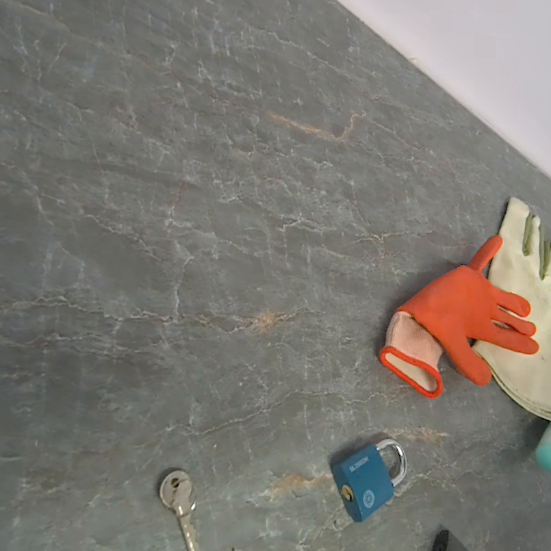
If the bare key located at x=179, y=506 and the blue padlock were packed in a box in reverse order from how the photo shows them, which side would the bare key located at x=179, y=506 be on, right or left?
right

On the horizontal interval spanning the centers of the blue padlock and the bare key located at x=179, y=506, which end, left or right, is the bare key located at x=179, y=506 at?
left

